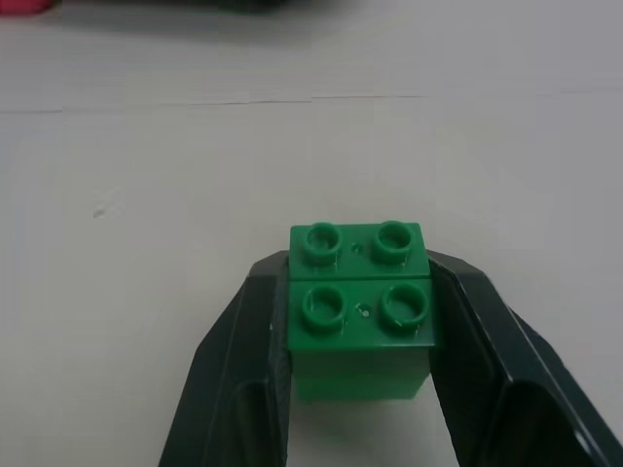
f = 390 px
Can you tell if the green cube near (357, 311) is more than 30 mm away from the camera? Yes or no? Yes
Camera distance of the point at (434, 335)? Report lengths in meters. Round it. 0.07 m
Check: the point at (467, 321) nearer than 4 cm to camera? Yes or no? No
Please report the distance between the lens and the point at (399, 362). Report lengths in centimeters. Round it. 8 cm
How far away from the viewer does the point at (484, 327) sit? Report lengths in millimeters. 63 mm
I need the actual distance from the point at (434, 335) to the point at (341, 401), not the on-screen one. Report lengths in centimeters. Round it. 3 cm
